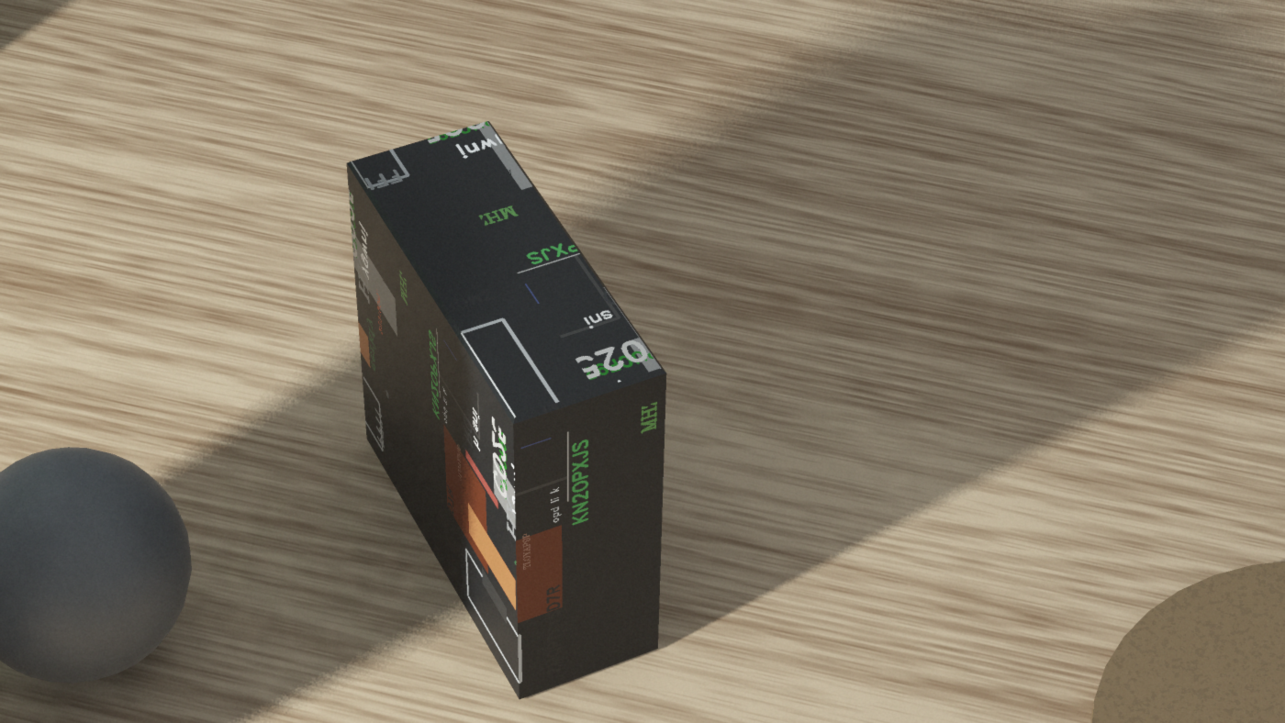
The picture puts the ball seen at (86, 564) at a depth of 49.7cm.
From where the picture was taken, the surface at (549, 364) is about 48.2cm away.
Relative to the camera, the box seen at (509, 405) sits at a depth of 47.5cm.
